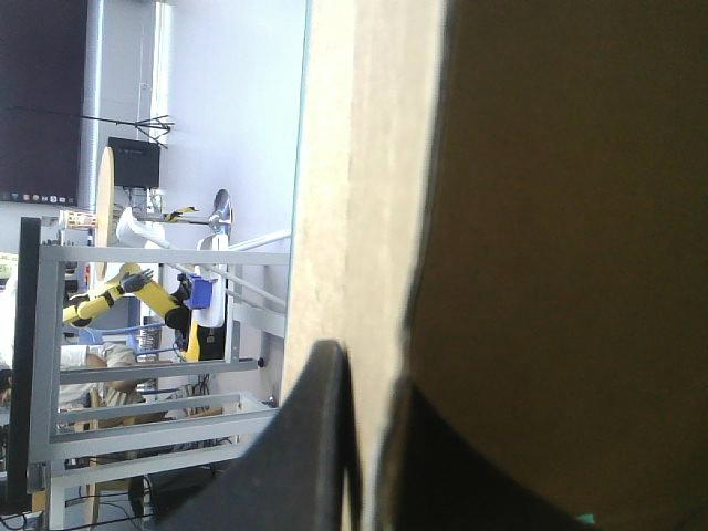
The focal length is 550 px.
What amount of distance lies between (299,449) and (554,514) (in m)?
0.034

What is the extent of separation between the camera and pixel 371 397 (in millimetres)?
92

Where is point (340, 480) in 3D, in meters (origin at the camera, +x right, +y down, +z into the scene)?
(-0.001, 0.032, 0.074)

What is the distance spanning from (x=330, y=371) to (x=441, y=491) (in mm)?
39

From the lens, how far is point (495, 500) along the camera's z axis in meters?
0.062

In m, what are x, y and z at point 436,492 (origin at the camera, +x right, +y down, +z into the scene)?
(0.010, 0.030, 0.064)

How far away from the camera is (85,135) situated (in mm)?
4143

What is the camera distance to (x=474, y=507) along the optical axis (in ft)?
0.200

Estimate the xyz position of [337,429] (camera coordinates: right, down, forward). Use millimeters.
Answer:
(-2, 29, 83)

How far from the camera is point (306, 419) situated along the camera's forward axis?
0.277 feet

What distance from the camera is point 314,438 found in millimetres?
79

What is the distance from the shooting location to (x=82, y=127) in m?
4.132

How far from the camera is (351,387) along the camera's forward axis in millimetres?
99

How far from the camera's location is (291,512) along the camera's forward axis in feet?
0.200
